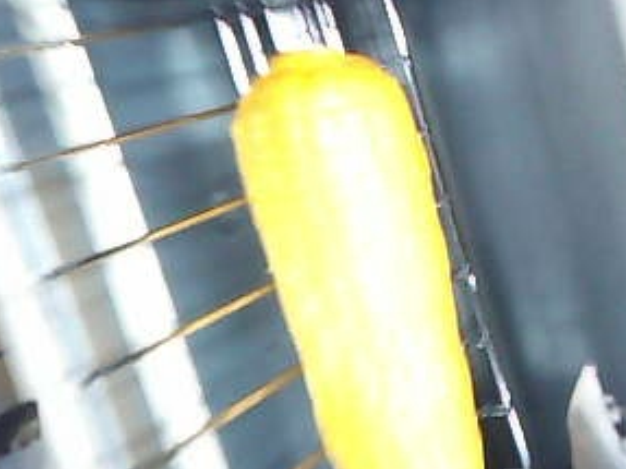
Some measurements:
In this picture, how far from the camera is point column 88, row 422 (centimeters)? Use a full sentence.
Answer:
Point column 88, row 422 lies at roughly 26.4 cm from the camera.
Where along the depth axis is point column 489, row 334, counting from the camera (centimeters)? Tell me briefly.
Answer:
Point column 489, row 334 sits 39.0 cm from the camera.
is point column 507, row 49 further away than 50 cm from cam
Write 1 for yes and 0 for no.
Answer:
0
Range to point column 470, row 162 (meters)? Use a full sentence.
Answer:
The estimated depth of point column 470, row 162 from the camera is 0.376 m.
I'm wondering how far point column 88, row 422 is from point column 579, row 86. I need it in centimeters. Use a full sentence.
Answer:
The vector from point column 579, row 86 to point column 88, row 422 has a length of 20.1 cm.
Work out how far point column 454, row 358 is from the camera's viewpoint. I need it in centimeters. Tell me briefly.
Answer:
Point column 454, row 358 sits 23.0 cm from the camera.
